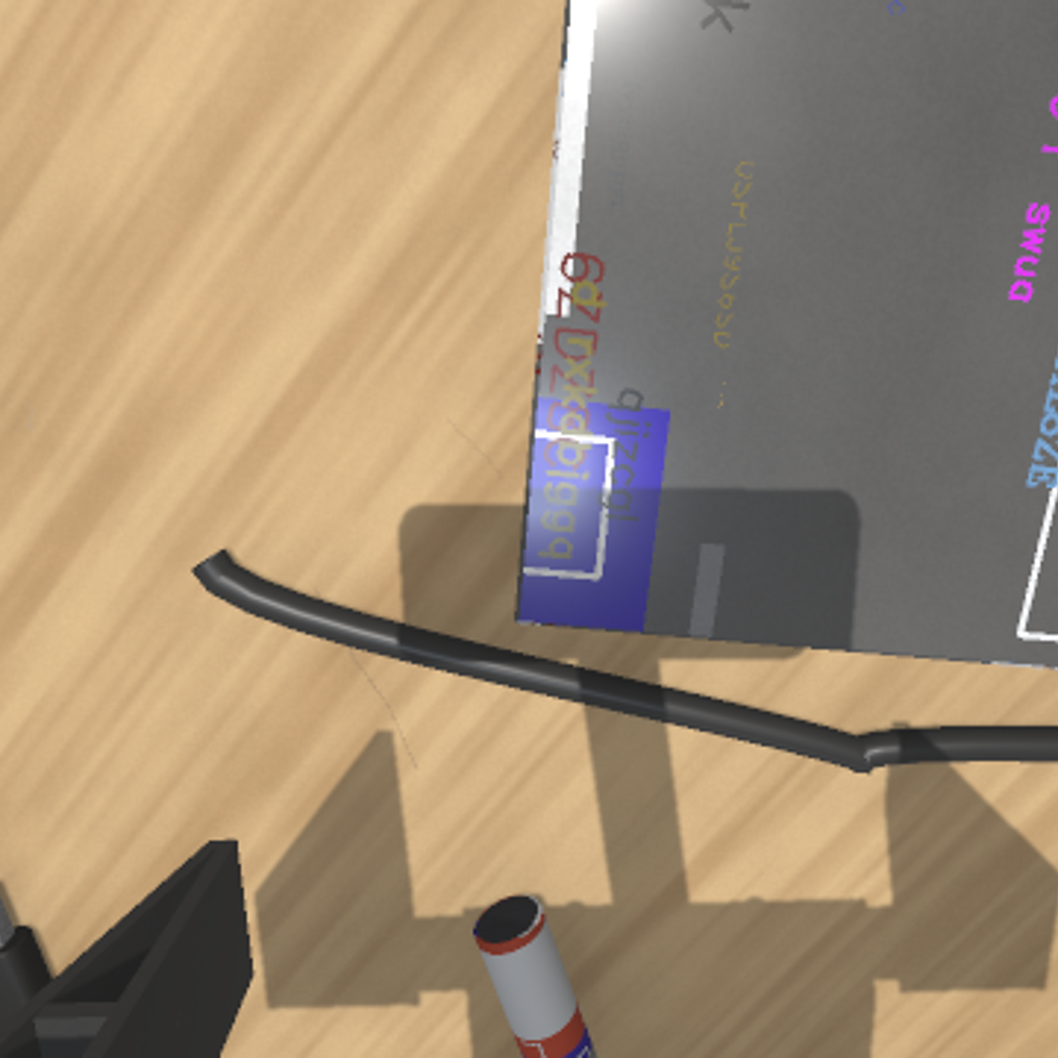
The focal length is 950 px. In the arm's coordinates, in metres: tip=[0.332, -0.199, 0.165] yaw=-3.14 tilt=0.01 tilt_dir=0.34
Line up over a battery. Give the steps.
Battery: at (530, 980)
Spot straight below the gripper: (632, 635)
Gap right in the picture: about -0.020 m
Gap up in the picture: about -0.067 m
Picture right, in the arm's axes = (cos(yaw), sin(yaw)) = (cos(-3.14), sin(-3.14)) = (-1.000, -0.002)
Picture up, in the arm's axes = (-sin(yaw), cos(yaw)) = (0.002, -1.000)
Move = gap right * picture right + gap up * picture up = -0.020 * (-1.000, -0.002) + (-0.067) * (0.002, -1.000) = (0.020, 0.067) m
Goal = tip + move = (0.332, -0.199) + (0.020, 0.067) = (0.352, -0.132) m
Length of the move = sqrt(0.020^2 + 0.067^2) = 0.070 m
Lined up before moving (within 0.02 m)? 0.070 >= 0.02, so no
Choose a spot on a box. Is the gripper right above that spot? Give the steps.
Box: at (1024, 321)
Spot straight below the gripper: (632, 635)
Gap right in the picture: about 0.053 m
Gap up in the picture: about 0.061 m
Picture right, in the arm's axes = (cos(yaw), sin(yaw)) = (cos(-3.14), sin(-3.14)) = (-1.000, -0.002)
Picture up, in the arm's axes = (-sin(yaw), cos(yaw)) = (0.002, -1.000)
Move = gap right * picture right + gap up * picture up = 0.053 * (-1.000, -0.002) + 0.061 * (0.002, -1.000) = (-0.053, -0.061) m
Goal = tip + move = (0.332, -0.199) + (-0.053, -0.061) = (0.279, -0.260) m
Length of the move = sqrt((-0.053)^2 + (-0.061)^2) = 0.081 m
Lined up (within 0.02 m)? 0.081 >= 0.02, so no
